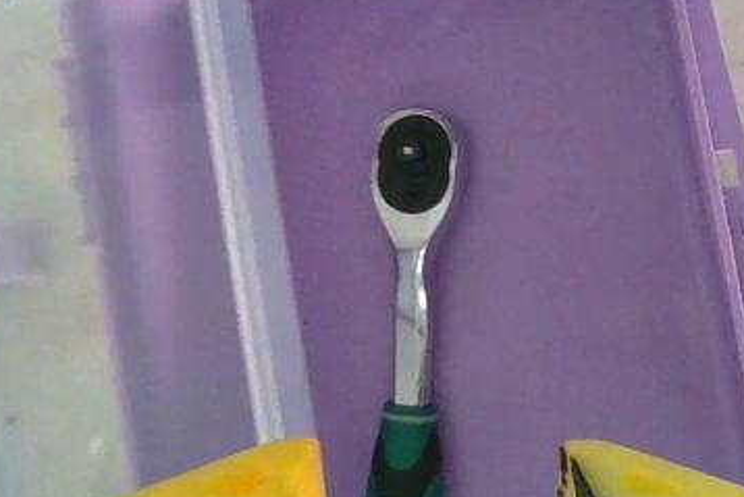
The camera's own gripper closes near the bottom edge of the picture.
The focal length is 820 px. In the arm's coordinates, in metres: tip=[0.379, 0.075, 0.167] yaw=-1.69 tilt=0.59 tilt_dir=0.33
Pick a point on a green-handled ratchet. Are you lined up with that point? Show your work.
Green-handled ratchet: pixel (406, 362)
Going straight down, the gripper lands at: (584, 326)
Offset right in the image ~ -0.053 m
Offset up in the image ~ -0.011 m
Image right, in the arm's axes = (cos(yaw), sin(yaw)) = (cos(-1.69), sin(-1.69)) = (-0.119, -0.993)
Image up, in the arm's axes = (-sin(yaw), cos(yaw)) = (0.993, -0.119)
Move = offset right * image right + offset up * image up = -0.053 * (-0.119, -0.993) + (-0.011) * (0.993, -0.119) = (-0.005, 0.054) m
New position = tip + move = (0.379, 0.075) + (-0.005, 0.054) = (0.374, 0.129) m
Distance to move = sqrt((-0.005)**2 + 0.054**2) = 0.054 m
Lined up (within 0.02 m)? 0.054 >= 0.02, so no
